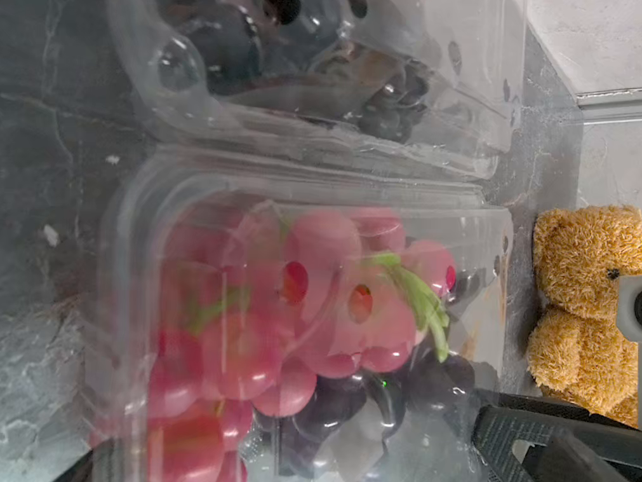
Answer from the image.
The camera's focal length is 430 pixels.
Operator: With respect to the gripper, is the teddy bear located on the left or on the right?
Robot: right
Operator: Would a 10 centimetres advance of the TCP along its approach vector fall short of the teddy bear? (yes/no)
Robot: yes
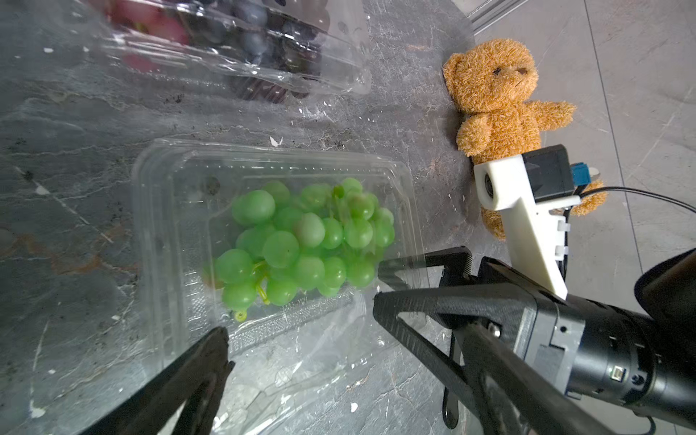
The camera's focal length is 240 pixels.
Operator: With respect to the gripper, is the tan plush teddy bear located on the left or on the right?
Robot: right
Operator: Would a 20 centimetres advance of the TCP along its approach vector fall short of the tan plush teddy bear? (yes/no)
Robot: yes
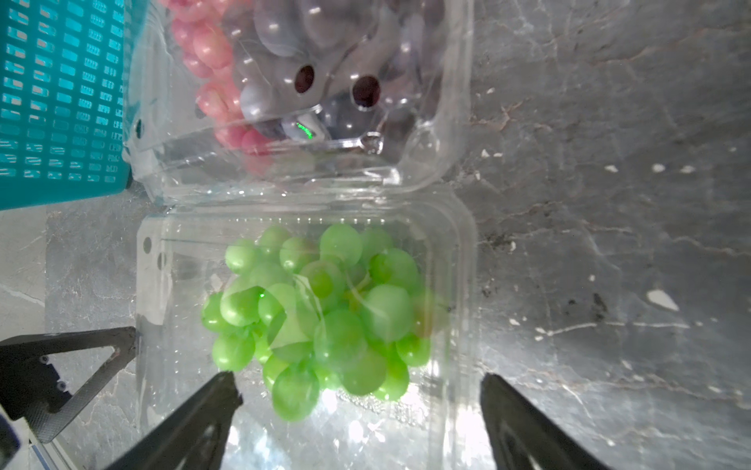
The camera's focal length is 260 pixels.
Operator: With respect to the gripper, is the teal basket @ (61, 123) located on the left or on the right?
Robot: left
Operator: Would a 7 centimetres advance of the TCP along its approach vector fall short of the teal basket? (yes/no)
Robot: yes
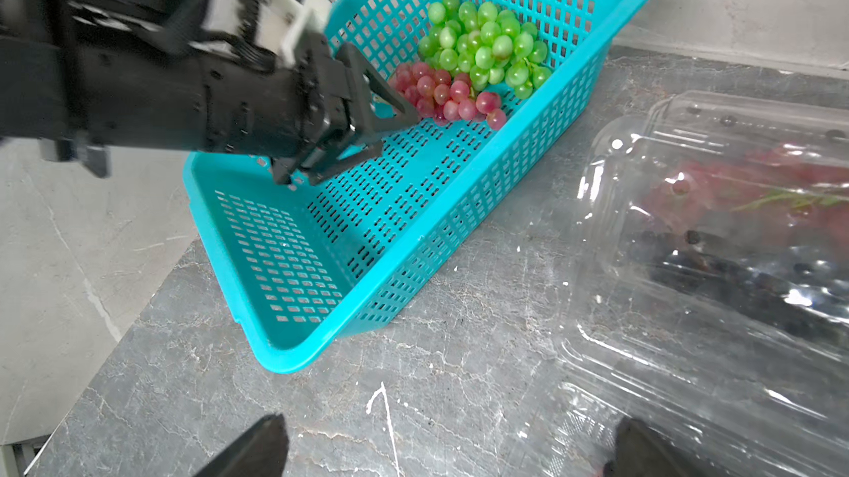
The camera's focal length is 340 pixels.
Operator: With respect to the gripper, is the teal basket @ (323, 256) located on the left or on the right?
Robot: left
